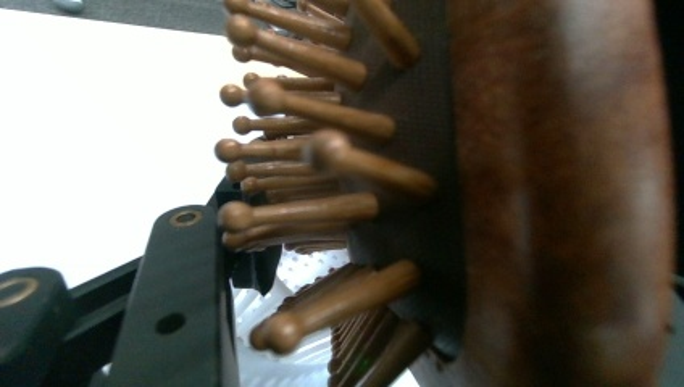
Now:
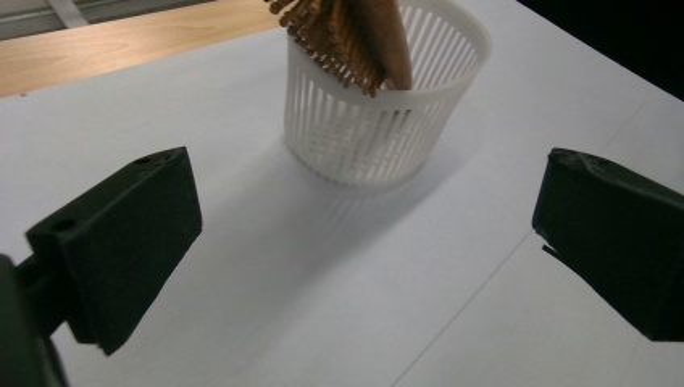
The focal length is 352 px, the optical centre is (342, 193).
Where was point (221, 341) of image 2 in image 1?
out of view
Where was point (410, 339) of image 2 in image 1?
out of view
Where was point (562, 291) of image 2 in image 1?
out of view
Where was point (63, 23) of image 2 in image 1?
out of view
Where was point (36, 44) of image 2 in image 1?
out of view
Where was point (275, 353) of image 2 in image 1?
out of view
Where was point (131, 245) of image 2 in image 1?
on the gripper
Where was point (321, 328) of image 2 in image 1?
out of view
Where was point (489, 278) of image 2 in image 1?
out of view
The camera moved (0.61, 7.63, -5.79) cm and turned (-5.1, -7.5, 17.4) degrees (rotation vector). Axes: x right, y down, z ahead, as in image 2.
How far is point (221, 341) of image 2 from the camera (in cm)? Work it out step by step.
Match in image 1: out of view, so can't triangulate
Depth by eye ≈ 18.0 cm
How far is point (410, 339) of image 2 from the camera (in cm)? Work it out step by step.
Match in image 1: out of view, so can't triangulate
Depth by eye ≈ 20.0 cm
